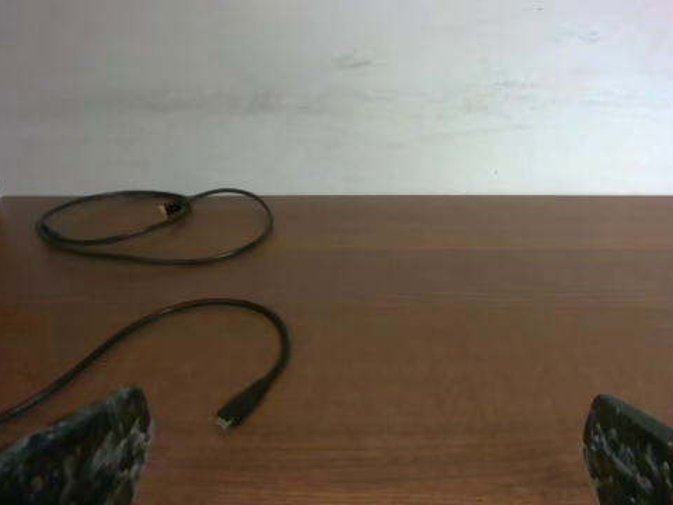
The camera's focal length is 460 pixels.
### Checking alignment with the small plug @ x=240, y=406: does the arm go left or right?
To line up with the small plug @ x=240, y=406, the gripper must shift left.

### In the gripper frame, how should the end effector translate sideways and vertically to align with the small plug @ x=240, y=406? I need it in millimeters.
In the gripper frame, pointing the fingers straight at the small plug @ x=240, y=406 calls for a shift of 93 millimetres left and 157 millimetres down.

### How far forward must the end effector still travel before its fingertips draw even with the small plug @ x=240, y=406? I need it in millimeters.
Along the tool axis, the small plug @ x=240, y=406 sits beyond the tool tip by 161 millimetres.

